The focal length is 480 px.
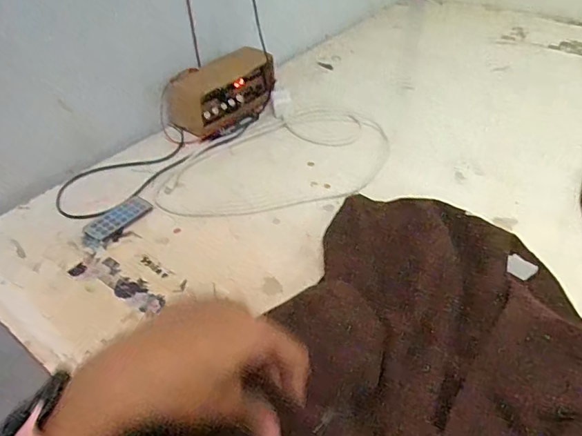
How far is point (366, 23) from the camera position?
1.12 meters

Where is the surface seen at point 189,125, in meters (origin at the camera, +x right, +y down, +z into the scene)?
(-0.155, -0.141, 0.734)

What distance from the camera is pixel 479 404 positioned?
380 mm

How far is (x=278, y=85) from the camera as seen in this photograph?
832 mm

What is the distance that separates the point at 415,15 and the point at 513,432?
39.78 inches

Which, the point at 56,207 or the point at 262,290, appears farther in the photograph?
the point at 56,207

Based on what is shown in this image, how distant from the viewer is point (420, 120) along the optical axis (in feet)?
2.51

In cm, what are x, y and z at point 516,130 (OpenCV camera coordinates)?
(34.2, -13.2, 72.8)

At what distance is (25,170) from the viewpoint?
2.097ft

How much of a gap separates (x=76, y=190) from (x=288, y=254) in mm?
316

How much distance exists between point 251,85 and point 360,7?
47.7 cm

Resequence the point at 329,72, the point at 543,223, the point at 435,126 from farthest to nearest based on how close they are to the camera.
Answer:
the point at 329,72
the point at 435,126
the point at 543,223

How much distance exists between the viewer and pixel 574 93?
31.66 inches

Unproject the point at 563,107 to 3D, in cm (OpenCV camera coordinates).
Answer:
(43.6, -17.7, 77.0)

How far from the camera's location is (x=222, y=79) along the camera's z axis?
76.7 cm

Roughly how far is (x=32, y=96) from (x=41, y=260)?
7.88 inches

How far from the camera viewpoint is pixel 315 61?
3.109 feet

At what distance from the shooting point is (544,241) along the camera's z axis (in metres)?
0.56

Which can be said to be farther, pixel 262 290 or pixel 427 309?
pixel 262 290

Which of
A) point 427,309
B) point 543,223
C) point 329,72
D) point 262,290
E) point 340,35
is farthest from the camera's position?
point 340,35

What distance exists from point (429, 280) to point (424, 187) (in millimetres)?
219

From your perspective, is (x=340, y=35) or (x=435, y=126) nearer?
(x=435, y=126)

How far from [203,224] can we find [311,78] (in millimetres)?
407
